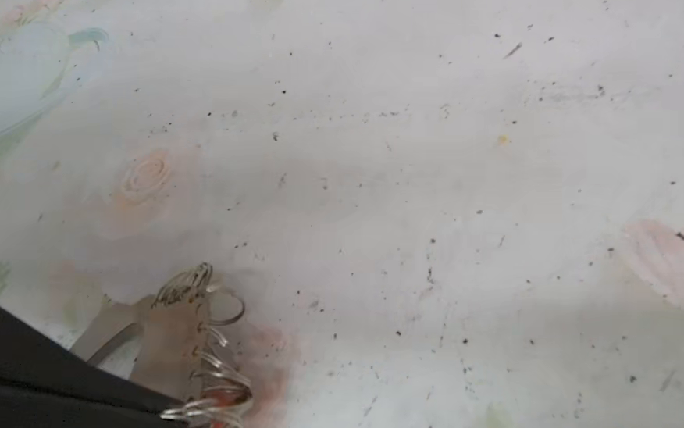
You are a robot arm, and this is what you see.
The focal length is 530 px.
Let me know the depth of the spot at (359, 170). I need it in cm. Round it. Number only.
26
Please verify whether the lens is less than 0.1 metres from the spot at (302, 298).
Nope
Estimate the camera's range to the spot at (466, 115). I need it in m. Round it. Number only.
0.25
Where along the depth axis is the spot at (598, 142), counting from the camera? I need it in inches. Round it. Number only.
8
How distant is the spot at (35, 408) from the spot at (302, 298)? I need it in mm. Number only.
107
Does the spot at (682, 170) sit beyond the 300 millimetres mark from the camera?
Nope
